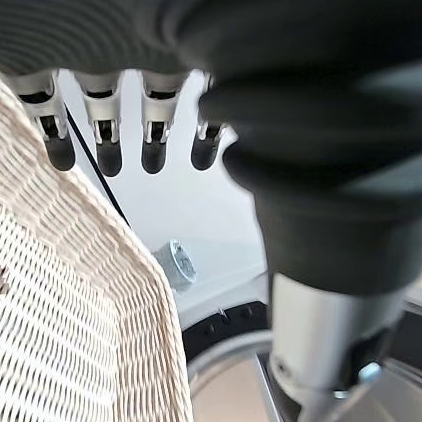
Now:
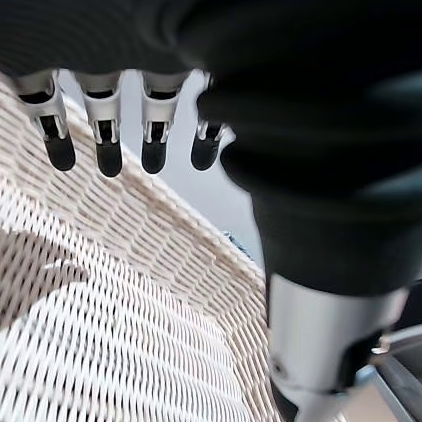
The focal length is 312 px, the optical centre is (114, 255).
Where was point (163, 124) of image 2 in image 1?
on the gripper
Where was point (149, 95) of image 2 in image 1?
on the gripper
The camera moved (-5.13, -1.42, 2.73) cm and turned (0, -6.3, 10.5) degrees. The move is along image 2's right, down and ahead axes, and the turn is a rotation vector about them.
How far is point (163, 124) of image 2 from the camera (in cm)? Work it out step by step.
In image 1: it moves with the camera, so can't triangulate
Estimated depth ≈ 12.4 cm
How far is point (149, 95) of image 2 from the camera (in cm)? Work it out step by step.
In image 1: it moves with the camera, so can't triangulate
Estimated depth ≈ 10.8 cm
